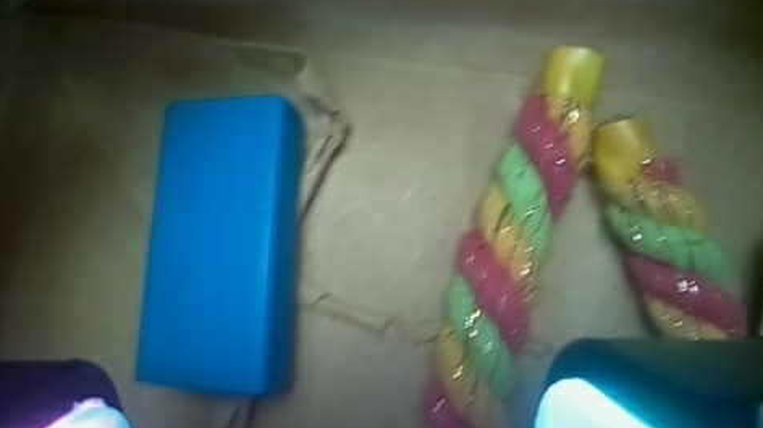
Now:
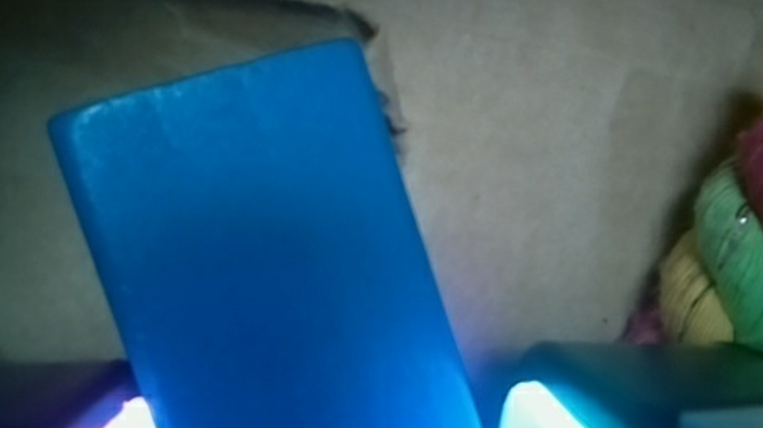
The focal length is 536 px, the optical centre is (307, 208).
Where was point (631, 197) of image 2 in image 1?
[480, 148]
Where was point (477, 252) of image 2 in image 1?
[394, 179]
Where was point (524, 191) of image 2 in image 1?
[419, 147]
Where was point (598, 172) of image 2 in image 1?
[461, 135]
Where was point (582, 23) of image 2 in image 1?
[454, 55]
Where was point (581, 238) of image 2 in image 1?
[451, 170]
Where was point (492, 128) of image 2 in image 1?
[402, 115]
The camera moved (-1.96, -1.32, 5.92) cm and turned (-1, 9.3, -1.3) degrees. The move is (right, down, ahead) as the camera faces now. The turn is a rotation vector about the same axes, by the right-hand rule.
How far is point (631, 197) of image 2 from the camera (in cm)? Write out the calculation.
Same point in image 1: (480, 148)
Lens distortion: too large to triangulate
Depth ≈ 6.2 cm
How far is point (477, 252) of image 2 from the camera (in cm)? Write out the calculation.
Same point in image 1: (394, 179)
Lens distortion: small
Corrected for the turn = (394, 179) rotated by (1, -9.3, 1.3) degrees = (307, 171)
Shift in x = 307 − 477 = -170 px
Pixels from centre = 307 − 307 = 0 px
Depth = (focal length × move right − pixels from centre × move ahead) ÷ shift = (536 × (-1.96) − 0 × 5.92) ÷ (-170) = (-1050.56 − 0) ÷ (-170) = -1050.56 ÷ (-170) = 6.2 cm
